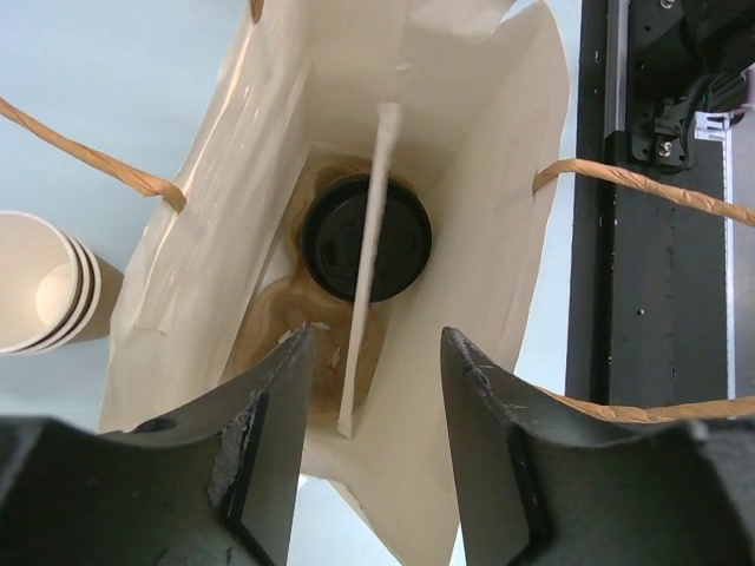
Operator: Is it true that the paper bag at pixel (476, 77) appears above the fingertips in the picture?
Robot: yes
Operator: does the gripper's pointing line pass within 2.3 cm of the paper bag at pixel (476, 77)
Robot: no
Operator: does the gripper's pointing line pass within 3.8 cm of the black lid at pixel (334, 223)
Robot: no
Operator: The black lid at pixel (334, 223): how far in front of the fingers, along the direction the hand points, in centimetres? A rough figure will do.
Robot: about 14 cm
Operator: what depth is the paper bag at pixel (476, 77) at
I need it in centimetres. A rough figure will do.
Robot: about 22 cm
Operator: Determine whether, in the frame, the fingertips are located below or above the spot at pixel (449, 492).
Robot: above
